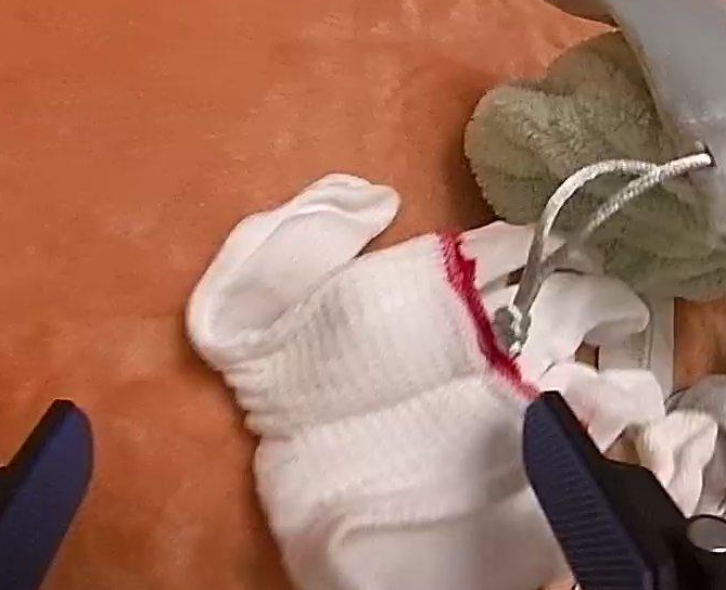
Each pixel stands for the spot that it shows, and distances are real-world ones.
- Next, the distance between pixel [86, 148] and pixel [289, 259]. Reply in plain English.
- Best guess: 2.1 in.
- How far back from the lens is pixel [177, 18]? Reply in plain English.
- I'd say 6.1 in.
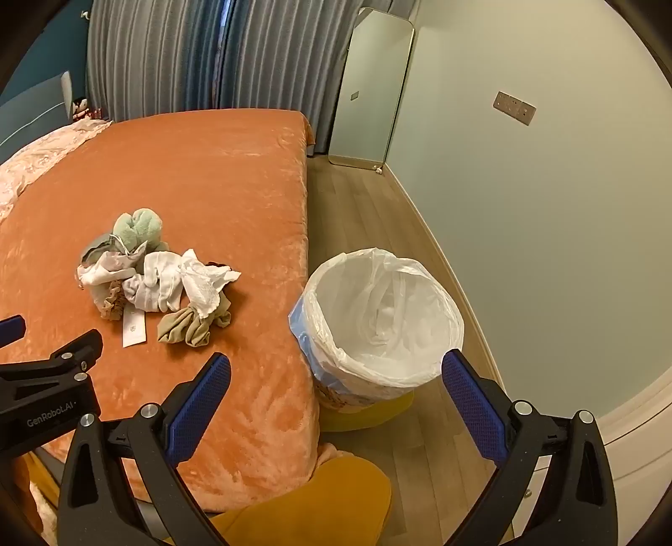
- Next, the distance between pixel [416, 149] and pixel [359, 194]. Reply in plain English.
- Best guess: 20.5 in.
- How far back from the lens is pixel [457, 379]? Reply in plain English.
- I'd say 3.8 in.
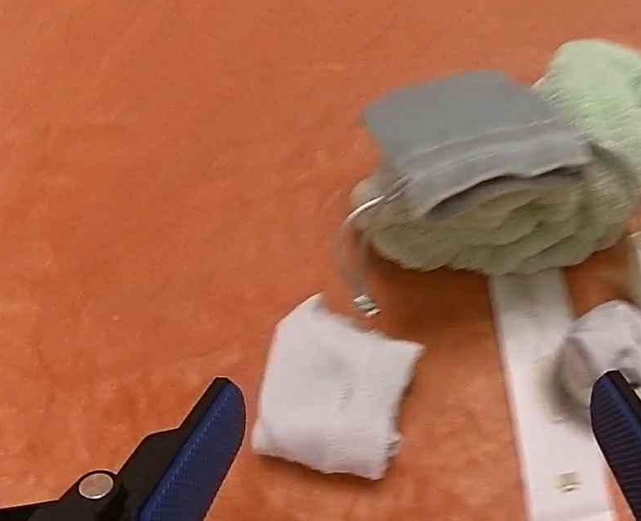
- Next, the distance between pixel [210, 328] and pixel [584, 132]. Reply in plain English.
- Best guess: 6.9 in.
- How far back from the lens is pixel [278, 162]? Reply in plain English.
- I'd say 10.5 in.
